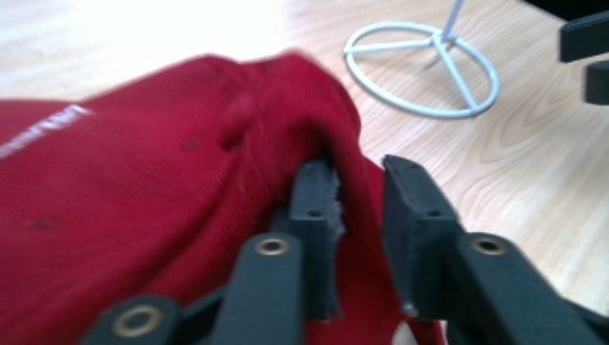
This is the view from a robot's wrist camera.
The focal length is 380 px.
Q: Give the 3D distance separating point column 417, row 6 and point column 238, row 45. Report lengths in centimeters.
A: 21.5 centimeters
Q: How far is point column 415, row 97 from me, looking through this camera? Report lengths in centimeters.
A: 29.8 centimeters
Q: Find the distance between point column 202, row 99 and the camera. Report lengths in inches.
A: 7.8 inches
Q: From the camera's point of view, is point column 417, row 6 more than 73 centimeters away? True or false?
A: false
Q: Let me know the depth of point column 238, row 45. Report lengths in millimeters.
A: 317 millimeters
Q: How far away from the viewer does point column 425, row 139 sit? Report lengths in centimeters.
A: 26.7 centimeters
